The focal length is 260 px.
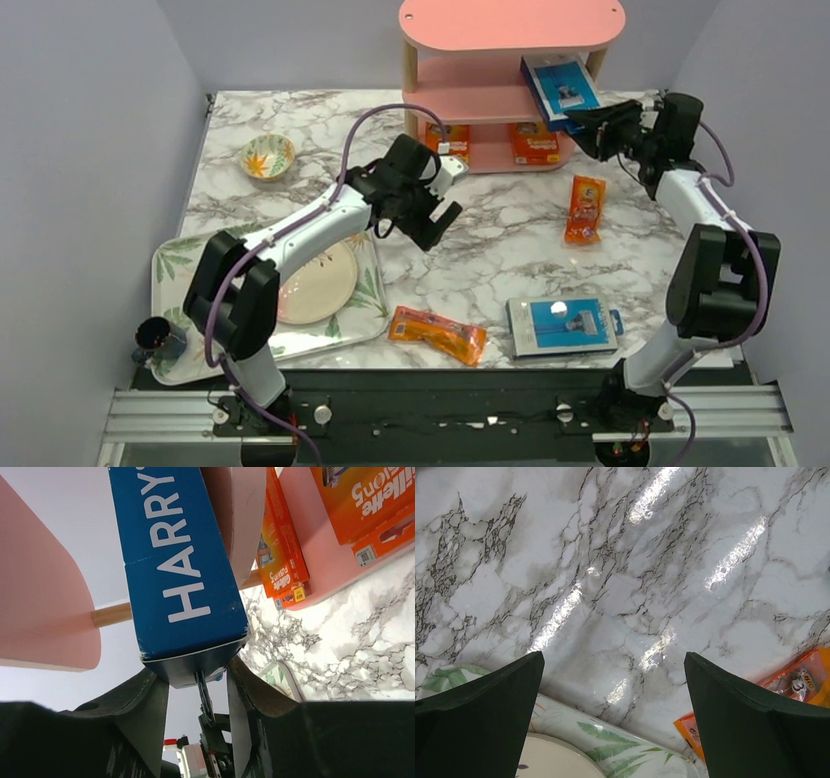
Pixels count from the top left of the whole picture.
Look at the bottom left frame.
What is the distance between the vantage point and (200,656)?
0.08 meters

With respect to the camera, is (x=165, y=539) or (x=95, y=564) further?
(x=95, y=564)

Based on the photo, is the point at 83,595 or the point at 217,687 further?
the point at 217,687

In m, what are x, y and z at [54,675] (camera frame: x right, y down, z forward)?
(-0.550, 0.183, 0.894)

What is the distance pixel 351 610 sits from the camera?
328 mm

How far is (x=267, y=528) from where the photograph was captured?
0.37 meters

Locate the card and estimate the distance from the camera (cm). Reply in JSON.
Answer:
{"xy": [175, 564], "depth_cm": 8.3}

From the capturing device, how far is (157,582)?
8.1cm

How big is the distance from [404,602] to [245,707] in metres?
0.26

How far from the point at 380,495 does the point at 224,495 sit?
6.13 inches

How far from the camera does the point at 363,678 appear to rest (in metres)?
0.34

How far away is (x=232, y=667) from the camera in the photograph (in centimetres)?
11.6

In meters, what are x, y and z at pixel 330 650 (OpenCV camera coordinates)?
(0.189, 0.042, 0.396)

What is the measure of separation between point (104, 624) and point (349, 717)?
0.43 m

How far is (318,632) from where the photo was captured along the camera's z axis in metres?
0.41

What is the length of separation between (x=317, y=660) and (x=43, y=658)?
401 millimetres

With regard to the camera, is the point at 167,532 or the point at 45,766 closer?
the point at 45,766

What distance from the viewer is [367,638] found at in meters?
0.32
